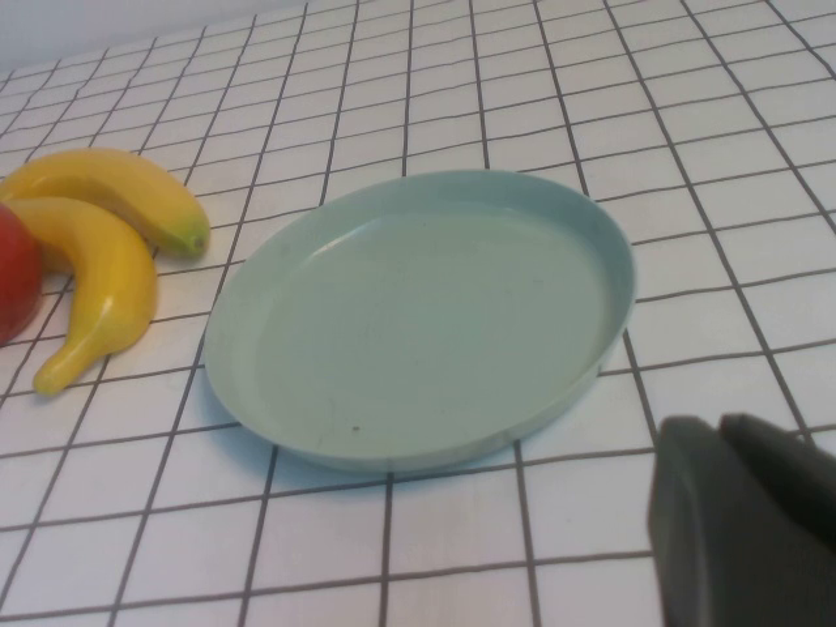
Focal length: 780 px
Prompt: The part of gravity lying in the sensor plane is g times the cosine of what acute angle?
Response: 39 degrees.

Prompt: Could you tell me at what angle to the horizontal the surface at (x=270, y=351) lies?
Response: 1 degree.

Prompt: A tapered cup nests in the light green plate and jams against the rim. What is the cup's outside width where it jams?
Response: 18 centimetres.

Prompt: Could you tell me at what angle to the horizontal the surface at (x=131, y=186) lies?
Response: 12 degrees.

